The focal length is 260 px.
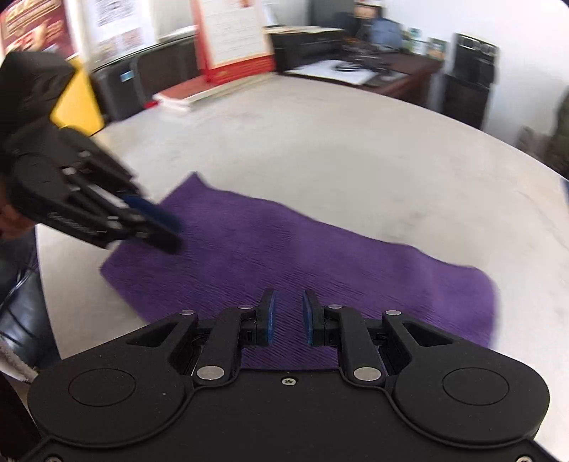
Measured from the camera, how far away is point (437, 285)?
7.18 inches

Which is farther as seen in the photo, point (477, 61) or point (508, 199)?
point (477, 61)

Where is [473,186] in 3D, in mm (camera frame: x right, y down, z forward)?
(235, -60, 275)

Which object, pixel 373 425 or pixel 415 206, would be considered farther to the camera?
pixel 415 206

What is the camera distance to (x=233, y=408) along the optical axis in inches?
1.77

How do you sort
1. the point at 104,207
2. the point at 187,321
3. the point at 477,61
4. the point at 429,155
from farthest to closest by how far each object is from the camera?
1. the point at 477,61
2. the point at 429,155
3. the point at 104,207
4. the point at 187,321

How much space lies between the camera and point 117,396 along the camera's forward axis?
41 mm

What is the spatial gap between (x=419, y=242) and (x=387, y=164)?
0.430 ft

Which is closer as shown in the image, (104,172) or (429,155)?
(104,172)

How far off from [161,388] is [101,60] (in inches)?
32.90

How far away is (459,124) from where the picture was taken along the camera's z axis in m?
0.410

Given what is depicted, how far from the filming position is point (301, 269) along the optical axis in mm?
202

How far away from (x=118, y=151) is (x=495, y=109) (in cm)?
199.5

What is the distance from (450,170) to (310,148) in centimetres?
19.4

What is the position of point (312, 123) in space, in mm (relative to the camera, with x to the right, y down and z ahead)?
(39, -180, 406)

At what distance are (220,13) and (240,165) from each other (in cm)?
44.5

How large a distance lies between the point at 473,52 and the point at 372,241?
1779 millimetres

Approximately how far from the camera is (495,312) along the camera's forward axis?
15.9 cm

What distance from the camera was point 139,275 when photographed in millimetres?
206

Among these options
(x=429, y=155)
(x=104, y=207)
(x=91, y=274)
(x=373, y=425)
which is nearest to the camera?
(x=373, y=425)

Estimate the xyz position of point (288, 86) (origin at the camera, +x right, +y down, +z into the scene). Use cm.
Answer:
(0.1, -35.6, 57.3)

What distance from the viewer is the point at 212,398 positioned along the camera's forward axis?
4.7 centimetres

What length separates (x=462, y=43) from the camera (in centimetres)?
108.2
